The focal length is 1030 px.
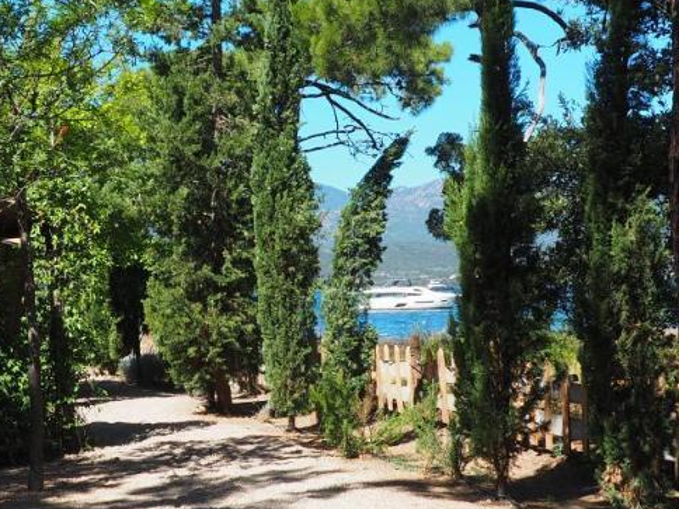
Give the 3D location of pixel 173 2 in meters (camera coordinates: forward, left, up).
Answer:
(22.30, 3.57, 5.36)

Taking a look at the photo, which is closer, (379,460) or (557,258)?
(557,258)

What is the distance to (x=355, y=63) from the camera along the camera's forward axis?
19.2 meters

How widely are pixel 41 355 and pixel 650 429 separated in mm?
6473

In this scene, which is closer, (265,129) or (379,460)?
(379,460)

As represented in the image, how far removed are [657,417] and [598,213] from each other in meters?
1.46

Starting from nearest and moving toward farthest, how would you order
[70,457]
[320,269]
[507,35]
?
1. [507,35]
2. [70,457]
3. [320,269]

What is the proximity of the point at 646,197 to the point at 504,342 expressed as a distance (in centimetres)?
183

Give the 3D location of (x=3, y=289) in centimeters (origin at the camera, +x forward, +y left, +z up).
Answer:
(1027, 340, -36)

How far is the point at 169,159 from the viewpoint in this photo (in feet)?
56.8

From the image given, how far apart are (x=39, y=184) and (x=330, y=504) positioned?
4.00 meters

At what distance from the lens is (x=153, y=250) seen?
17497 mm

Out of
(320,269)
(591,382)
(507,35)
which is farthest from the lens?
(320,269)

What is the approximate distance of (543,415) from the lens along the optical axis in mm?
10432

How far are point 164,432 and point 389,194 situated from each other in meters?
4.58

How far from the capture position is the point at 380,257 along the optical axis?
14.2 m

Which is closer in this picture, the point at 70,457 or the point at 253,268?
the point at 70,457

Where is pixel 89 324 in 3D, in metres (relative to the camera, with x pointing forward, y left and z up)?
(11.10, 2.73, -0.77)

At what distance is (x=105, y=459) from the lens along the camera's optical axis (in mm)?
10980

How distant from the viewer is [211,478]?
966 cm

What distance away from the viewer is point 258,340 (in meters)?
16.7

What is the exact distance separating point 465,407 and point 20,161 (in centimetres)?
459

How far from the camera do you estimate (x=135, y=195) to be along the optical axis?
17.7 metres
